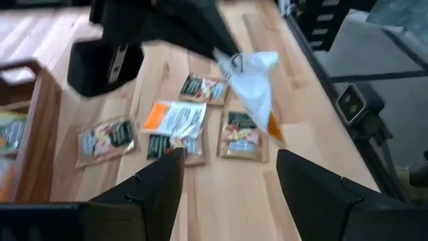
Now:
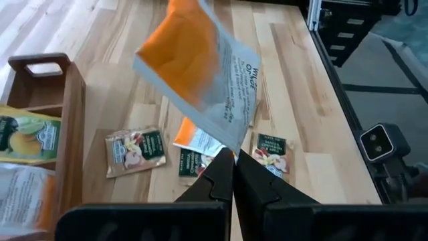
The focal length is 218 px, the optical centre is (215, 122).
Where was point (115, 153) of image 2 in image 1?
[85, 145]
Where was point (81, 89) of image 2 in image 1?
[56, 92]
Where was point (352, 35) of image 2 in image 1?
[331, 16]
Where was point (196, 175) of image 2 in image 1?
[162, 157]
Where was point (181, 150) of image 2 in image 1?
[150, 135]
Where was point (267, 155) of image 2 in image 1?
[238, 130]
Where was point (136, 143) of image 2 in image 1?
[105, 134]
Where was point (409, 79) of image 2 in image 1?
[415, 62]
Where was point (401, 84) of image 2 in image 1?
[407, 68]
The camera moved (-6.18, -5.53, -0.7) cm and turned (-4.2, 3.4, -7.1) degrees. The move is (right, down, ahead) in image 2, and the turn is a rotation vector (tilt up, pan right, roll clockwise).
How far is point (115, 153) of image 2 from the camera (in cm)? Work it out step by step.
Match in image 1: (85, 145)
Lens distortion: small
Without the rotation = (85, 145) rotated by (4.2, -3.4, 7.1) degrees = (66, 112)
Shift in x = 66 - 115 = -49 px
Pixels from centre = 66 - 215 = -149 px
Depth = (focal length * move right - pixels from centre * move ahead) / shift = (218 * (-6.18) - (-149) * (-0.7)) / (-49) = (-1347.24 - 104.3) / (-49) = -1451.54 / (-49) = 29.6 cm
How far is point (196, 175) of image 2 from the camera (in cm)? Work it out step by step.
Match in image 1: (162, 157)
Lens distortion: small
Without the rotation = (162, 157) rotated by (4.2, -3.4, 7.1) degrees = (146, 134)
Shift in x = 146 - 196 = -50 px
Pixels from centre = 146 - 215 = -69 px
Depth = (focal length * move right - pixels from centre * move ahead) / shift = (218 * (-6.18) - (-69) * (-0.7)) / (-50) = (-1347.24 - 48.3) / (-50) = -1395.54 / (-50) = 27.9 cm
